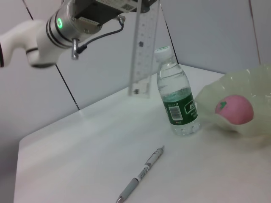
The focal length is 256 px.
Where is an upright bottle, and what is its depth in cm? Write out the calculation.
Pixel: (176, 95)
Opposite edges: (161, 47), (189, 134)
Size in pixels = sqrt((189 - 161)^2 + (134 - 47)^2) = 91 px
Real size: about 17.9 cm
Distance = focal length * real size / size in pixels = 256 * 17.9 / 91 = 50.4 cm
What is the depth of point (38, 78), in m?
0.802
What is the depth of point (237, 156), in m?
0.415
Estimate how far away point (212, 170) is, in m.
0.406
